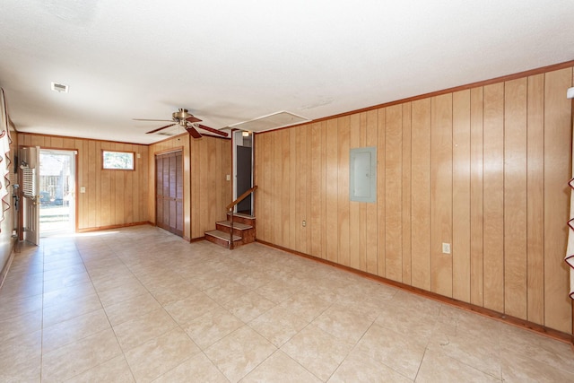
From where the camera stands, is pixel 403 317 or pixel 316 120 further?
pixel 316 120

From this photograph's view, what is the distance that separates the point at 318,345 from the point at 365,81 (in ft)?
8.70

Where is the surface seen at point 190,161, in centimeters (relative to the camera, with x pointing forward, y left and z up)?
(507, 215, 66)

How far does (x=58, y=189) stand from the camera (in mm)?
5668

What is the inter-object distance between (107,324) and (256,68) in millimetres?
2875

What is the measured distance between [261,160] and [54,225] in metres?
5.61

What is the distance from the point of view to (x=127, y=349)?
1.89m

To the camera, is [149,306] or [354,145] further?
[354,145]

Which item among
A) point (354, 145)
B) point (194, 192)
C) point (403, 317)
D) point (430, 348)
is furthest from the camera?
point (194, 192)

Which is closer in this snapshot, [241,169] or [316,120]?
[316,120]

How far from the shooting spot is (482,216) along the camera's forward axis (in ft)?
8.16

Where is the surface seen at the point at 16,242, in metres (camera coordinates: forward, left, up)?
(4.68, 5.56, -1.05)

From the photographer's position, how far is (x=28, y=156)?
4629mm

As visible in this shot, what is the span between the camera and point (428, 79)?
7.93 ft

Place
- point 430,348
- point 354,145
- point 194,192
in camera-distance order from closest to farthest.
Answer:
point 430,348
point 354,145
point 194,192

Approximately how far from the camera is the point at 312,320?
233cm

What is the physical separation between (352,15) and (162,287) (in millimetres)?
3503

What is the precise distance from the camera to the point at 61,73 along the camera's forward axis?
230 centimetres

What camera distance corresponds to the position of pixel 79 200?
579cm

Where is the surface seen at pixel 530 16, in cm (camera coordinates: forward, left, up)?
(151, -161, 116)

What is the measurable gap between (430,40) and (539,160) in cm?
163

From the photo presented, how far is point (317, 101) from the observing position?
3.11 metres

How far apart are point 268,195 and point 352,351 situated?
3359 millimetres
